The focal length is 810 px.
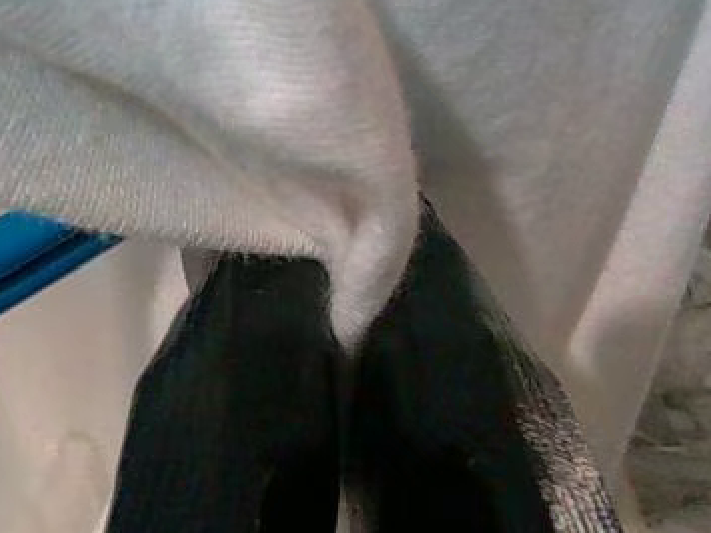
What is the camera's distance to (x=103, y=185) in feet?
0.210

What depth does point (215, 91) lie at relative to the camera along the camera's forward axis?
6.2 centimetres

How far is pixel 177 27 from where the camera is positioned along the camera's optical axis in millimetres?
59

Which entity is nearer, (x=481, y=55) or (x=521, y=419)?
(x=521, y=419)

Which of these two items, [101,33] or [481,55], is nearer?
[101,33]

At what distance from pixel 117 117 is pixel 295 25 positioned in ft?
0.053

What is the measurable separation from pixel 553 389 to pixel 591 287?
7.5 cm

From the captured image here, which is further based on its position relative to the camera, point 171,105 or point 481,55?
point 481,55

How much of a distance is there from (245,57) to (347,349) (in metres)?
0.025

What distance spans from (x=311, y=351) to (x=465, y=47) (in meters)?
0.039

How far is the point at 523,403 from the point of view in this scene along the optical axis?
0.066 metres

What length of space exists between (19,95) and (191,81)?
0.044 feet

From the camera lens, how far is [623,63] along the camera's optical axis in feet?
0.358

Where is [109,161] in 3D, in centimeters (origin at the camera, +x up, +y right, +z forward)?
(0.8, -2.0, 6.4)

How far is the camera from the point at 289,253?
70 millimetres

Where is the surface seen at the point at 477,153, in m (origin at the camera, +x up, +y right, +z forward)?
(0.014, 0.014, 0.098)

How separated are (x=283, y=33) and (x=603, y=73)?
0.196 ft

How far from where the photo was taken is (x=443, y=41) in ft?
0.271

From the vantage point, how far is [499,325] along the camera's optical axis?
6.7 cm

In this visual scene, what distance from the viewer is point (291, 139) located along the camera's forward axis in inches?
2.54

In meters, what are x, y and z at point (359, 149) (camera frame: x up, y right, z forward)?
(0.010, 0.000, 0.066)
